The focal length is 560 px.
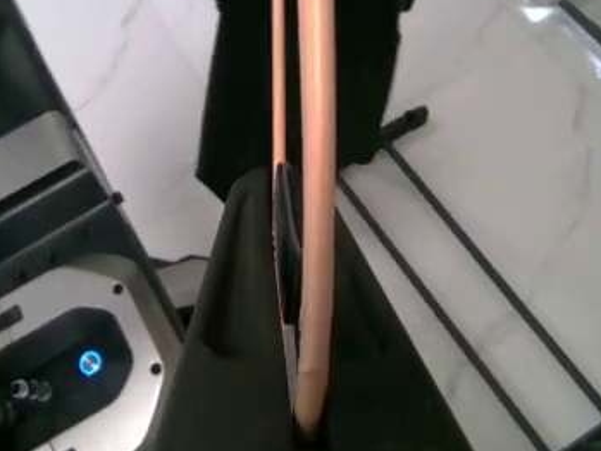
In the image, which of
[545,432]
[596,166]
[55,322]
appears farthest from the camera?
[596,166]

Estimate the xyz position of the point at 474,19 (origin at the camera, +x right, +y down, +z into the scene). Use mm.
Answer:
(459, -552, 1538)

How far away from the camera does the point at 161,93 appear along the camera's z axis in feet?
4.500

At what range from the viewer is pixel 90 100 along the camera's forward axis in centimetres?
134.9

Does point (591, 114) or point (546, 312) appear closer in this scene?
point (546, 312)

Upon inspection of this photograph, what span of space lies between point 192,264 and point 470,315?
0.617 metres

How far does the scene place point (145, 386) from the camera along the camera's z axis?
1.190ft

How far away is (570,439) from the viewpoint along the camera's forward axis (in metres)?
1.146

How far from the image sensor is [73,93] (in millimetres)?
1351

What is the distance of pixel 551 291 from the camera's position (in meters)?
1.262

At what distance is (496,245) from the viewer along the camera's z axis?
1292 millimetres

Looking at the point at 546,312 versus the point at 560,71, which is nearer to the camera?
the point at 546,312

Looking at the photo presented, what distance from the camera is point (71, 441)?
1.155 ft

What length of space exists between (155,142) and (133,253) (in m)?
0.959

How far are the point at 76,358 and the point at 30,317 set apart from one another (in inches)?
1.75

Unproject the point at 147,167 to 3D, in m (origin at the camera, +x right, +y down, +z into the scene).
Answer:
(-0.365, -0.137, 1.290)

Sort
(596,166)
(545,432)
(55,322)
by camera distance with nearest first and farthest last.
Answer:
(55,322) < (545,432) < (596,166)

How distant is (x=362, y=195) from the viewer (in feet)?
4.320

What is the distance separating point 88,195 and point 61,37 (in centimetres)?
121.5

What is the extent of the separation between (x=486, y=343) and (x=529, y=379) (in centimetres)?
10.2

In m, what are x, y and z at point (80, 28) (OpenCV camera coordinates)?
(-0.598, -0.536, 1.431)

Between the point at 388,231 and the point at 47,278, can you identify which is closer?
the point at 47,278

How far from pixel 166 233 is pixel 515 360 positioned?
77.3 centimetres
